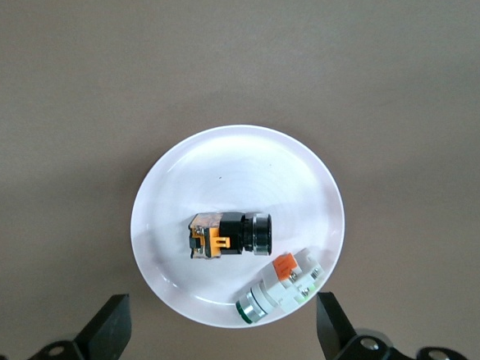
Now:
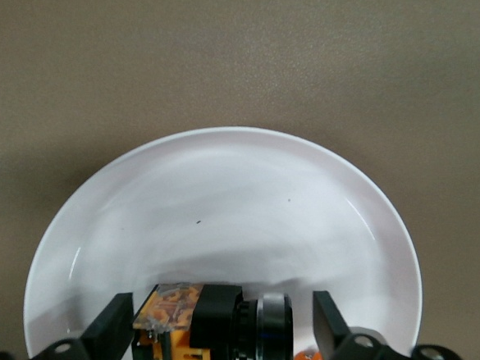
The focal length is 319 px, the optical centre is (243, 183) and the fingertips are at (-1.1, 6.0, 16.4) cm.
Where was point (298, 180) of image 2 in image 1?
[275, 154]
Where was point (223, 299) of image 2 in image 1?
[235, 216]
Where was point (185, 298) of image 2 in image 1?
[214, 218]
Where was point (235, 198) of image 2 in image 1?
[240, 164]
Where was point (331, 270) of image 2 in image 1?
[296, 205]
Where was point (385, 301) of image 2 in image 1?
[326, 220]
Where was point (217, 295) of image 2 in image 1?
[232, 214]
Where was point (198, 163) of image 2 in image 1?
[218, 145]
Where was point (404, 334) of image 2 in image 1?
[336, 236]
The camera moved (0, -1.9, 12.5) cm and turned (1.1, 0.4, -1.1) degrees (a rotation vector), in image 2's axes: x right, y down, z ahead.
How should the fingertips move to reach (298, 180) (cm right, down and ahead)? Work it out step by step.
Match in image 1: (275, 154)
Lens distortion: small
With the camera's turn undone = (275, 154) rotated by (-1.1, -0.4, 1.1) degrees = (273, 161)
Disparity in x = 273 - 298 = -25 px
Pixels from centre = 273 - 243 = 30 px
Depth = (focal length × move right - pixels from centre × move ahead) / disparity = (319 × 0 - 30 × 12.5) / (-25) = (0 - 375) / (-25) = -375 / (-25) = 15.0 cm
Right of the camera = (x - centre x) × depth / focal length = (298 - 243) × 15.0 / 319 = 2.6 cm
Down from the camera = (y - centre y) × depth / focal length = (180 - 183) × 15.0 / 319 = -0.1 cm
From the fingertips = (right, down, depth) - fingertips = (2.6, -0.1, 15.0) - (-1.1, 6.0, 16.4) = (3.7, -6.1, -1.4) cm
Between the fingers? no
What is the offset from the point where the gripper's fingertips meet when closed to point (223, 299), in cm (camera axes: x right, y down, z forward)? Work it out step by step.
Match in image 1: (235, 216)
Lens distortion: small
With the camera's turn undone = (235, 216) rotated by (-1.1, -0.4, 1.1) degrees = (232, 222)
Disparity in y = 222 - 299 = -77 px
Pixels from centre = 222 - 183 = 39 px
Depth = (focal length × move down - pixels from centre × move ahead) / disparity = (319 × (-1.9) - 39 × 12.5) / (-77) = (-606.1 - 487.5) / (-77) = -1093.6 / (-77) = 14.2 cm
Right of the camera = (x - centre x) × depth / focal length = (223 - 243) × 14.2 / 319 = -0.9 cm
Down from the camera = (y - centre y) × depth / focal length = (299 - 183) × 14.2 / 319 = 5.2 cm
From the fingertips = (right, down, depth) - fingertips = (-0.9, 5.2, 14.2) - (-1.1, 6.0, 16.4) = (0.2, -0.8, -2.2) cm
Between the fingers? yes
